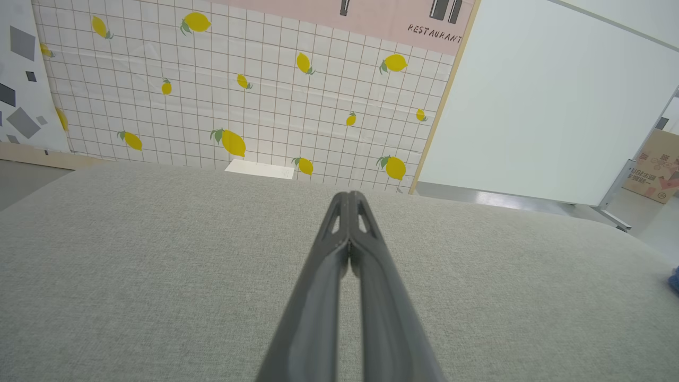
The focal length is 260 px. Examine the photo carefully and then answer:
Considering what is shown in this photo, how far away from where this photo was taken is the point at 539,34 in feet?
3.017

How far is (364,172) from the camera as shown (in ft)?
3.210

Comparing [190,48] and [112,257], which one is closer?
[112,257]

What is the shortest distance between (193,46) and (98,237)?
0.695 metres

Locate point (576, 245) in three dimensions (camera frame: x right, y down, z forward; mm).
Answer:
(395, 107, 410)

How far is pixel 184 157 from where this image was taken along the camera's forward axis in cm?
91.9

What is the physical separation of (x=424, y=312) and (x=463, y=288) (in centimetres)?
6.5

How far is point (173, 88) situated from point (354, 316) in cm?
88.4

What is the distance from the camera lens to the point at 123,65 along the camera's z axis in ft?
2.503

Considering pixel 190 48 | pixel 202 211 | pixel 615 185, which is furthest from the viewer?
pixel 615 185

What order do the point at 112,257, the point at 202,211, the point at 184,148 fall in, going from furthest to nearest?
the point at 184,148
the point at 202,211
the point at 112,257

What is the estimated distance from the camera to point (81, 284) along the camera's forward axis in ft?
0.682

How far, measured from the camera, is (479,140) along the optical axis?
1.114 meters

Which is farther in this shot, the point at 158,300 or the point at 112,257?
the point at 112,257

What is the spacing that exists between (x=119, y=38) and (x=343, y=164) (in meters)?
0.781

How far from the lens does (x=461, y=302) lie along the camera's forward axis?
0.851 ft

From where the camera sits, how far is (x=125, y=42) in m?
0.732

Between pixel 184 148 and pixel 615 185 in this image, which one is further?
pixel 615 185

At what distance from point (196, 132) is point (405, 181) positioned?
0.772 metres

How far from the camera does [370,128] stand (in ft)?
2.949

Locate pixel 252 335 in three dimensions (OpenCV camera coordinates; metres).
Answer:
(-0.066, 0.120, 0.198)

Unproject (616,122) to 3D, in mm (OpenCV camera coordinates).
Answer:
(1259, -262, 1098)

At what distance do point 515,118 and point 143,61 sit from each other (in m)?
1.376
